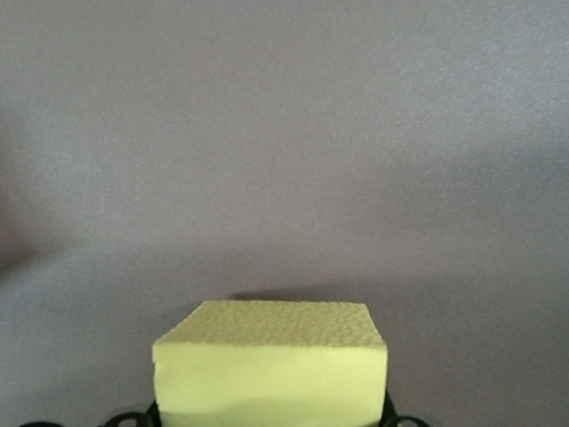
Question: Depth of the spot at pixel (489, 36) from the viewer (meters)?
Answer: 0.173 m from the camera.

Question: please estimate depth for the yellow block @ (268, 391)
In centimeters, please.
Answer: I'd estimate 11.3 cm.

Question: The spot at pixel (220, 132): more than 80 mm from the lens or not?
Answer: Yes.

